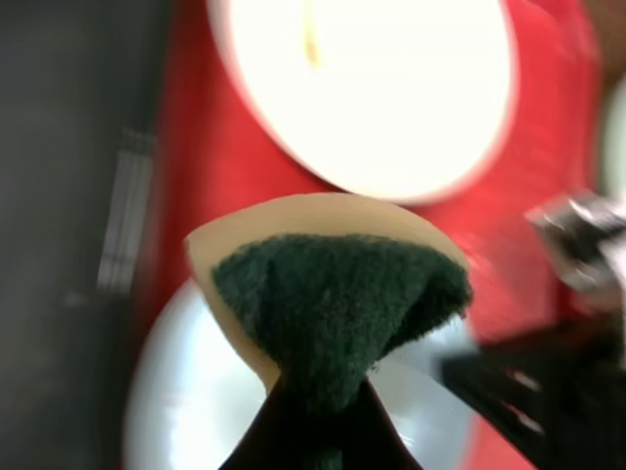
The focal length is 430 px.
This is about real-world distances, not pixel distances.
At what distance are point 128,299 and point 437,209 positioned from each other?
0.595 ft

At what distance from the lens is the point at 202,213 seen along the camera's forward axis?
202 mm

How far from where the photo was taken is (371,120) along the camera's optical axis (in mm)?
239

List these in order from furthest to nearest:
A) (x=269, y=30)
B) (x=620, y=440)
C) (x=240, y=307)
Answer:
(x=269, y=30), (x=620, y=440), (x=240, y=307)

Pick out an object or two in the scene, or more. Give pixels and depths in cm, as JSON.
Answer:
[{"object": "green-and-tan sponge", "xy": [331, 307], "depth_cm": 7.0}]

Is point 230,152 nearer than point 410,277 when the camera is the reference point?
No

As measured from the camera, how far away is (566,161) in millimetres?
323

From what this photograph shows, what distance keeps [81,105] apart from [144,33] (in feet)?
0.14

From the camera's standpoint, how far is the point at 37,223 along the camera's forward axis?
0.17m

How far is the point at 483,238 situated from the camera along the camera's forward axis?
280 millimetres

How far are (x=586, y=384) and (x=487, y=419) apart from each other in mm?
61

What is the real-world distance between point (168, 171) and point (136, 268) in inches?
1.80

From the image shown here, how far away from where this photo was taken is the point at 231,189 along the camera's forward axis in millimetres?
208

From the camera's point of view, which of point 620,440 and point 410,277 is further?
point 620,440

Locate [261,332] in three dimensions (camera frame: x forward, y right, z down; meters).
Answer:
(0.071, -0.009, 0.016)

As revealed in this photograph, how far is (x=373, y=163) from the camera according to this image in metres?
0.24

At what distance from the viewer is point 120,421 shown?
7.30 inches

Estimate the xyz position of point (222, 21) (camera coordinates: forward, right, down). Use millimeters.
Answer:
(205, -44, -103)
